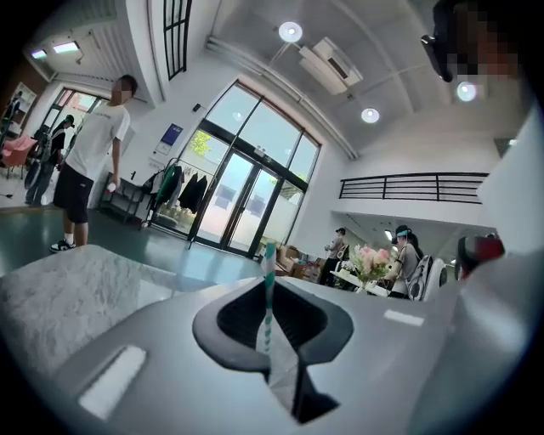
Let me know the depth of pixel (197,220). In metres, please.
I'd estimate 2.675 metres.

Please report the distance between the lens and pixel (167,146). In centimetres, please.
Around 187.8 centimetres.

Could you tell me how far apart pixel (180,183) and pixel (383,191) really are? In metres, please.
About 5.001 metres apart.

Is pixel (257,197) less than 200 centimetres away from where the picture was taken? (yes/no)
No.

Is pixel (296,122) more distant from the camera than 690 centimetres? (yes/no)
No.

